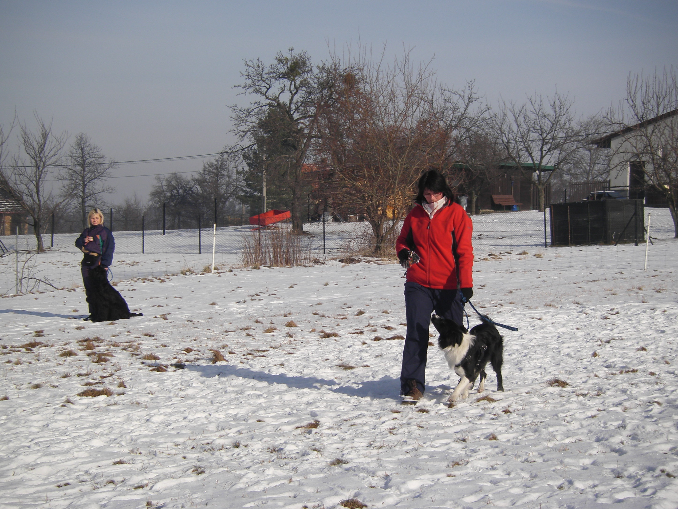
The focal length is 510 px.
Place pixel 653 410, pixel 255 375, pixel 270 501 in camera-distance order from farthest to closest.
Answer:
pixel 255 375
pixel 653 410
pixel 270 501

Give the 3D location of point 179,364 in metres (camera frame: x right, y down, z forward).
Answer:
(-1.78, 1.23, 5.78)

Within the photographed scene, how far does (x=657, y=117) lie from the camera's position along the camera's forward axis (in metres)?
20.5

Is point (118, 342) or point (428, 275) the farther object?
point (118, 342)

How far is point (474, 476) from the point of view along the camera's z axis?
298cm

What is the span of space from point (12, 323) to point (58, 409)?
501cm

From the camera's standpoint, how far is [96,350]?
6535 mm

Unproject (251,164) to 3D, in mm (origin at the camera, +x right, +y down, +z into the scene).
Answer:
(-5510, -5722, 32577)

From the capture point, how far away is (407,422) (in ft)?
12.7

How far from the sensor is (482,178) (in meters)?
40.0

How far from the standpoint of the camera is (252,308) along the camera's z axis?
965 cm

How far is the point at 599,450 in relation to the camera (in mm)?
3218

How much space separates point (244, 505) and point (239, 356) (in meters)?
3.49

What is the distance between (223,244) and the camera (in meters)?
29.3

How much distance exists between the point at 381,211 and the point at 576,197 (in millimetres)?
25353

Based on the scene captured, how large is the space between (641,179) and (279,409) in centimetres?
2782

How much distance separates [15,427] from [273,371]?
2341 mm

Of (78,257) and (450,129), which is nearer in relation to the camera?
(450,129)

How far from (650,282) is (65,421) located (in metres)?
10.2

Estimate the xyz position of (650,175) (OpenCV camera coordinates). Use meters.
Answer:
(12.39, -3.12, 20.25)

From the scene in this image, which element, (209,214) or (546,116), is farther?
(209,214)

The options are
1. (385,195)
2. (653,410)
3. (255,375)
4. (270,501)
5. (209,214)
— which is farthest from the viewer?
(209,214)

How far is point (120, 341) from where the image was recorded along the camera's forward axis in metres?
7.01
